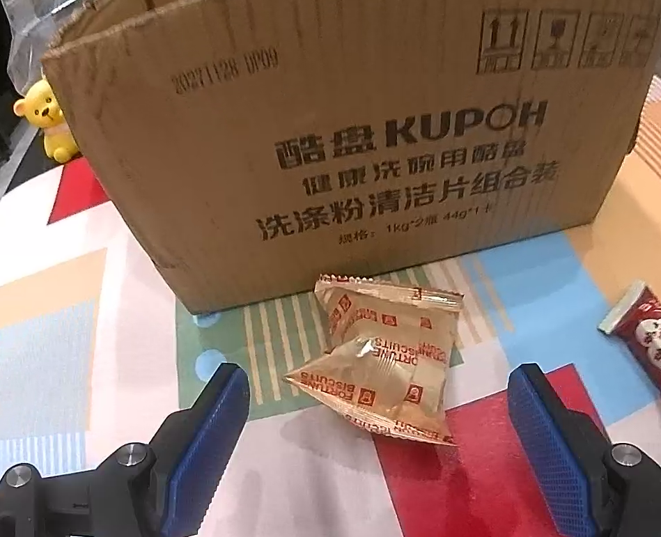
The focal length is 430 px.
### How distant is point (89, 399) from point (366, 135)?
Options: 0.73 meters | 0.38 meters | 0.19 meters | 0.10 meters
0.19 meters

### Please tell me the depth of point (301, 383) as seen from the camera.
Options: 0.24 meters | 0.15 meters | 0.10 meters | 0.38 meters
0.15 meters

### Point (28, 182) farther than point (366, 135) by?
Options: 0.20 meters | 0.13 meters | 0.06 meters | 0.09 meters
0.20 meters

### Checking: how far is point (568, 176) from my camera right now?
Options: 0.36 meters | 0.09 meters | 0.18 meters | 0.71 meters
0.18 meters

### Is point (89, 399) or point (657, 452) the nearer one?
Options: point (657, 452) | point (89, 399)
point (657, 452)

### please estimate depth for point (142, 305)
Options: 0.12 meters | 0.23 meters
0.23 meters

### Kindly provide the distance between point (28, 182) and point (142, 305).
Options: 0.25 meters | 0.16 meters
0.25 meters

